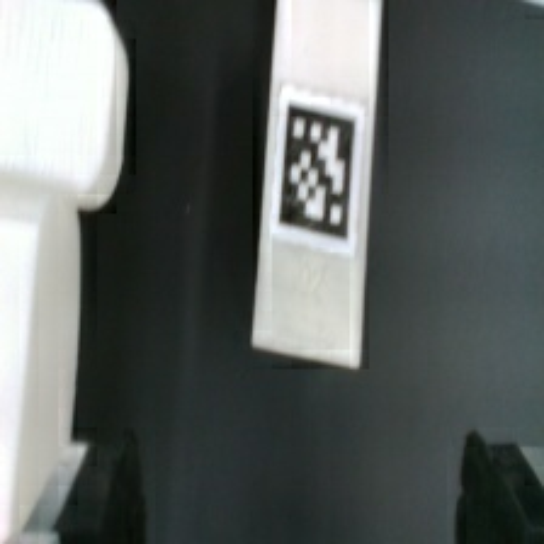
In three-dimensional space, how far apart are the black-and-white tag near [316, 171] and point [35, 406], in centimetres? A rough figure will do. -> 9 centimetres
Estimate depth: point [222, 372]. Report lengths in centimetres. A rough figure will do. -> 14 centimetres
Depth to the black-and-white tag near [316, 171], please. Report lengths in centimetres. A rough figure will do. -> 11 centimetres
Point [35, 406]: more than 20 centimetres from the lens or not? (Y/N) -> N
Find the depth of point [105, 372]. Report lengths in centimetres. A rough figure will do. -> 13 centimetres
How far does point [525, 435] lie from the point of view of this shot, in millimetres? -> 140 millimetres
